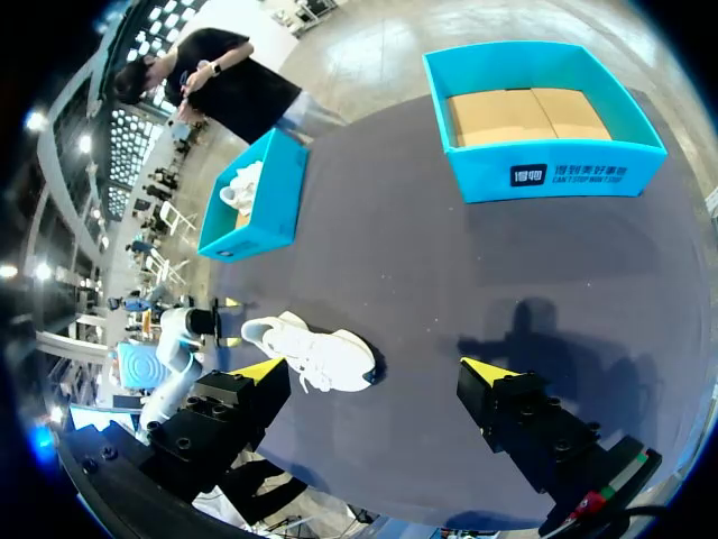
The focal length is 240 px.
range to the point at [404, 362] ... 376 millimeters
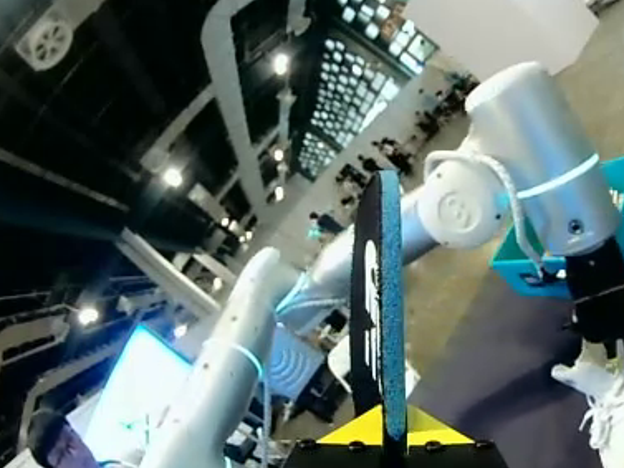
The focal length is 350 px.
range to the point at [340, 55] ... 7337 millimeters
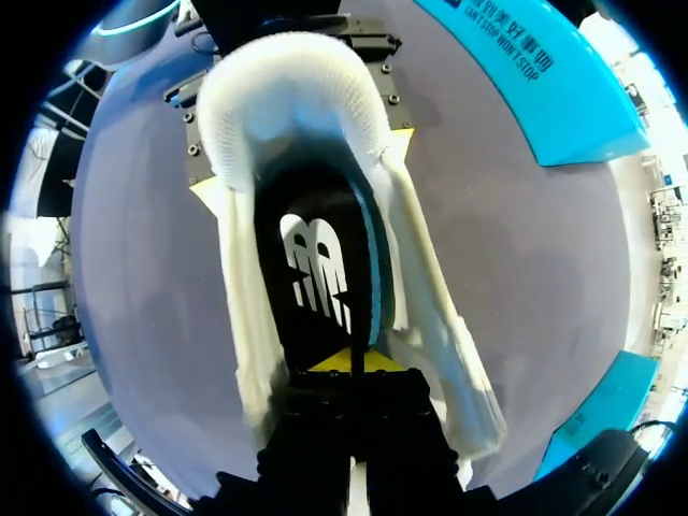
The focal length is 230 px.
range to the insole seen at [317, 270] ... 111 millimeters
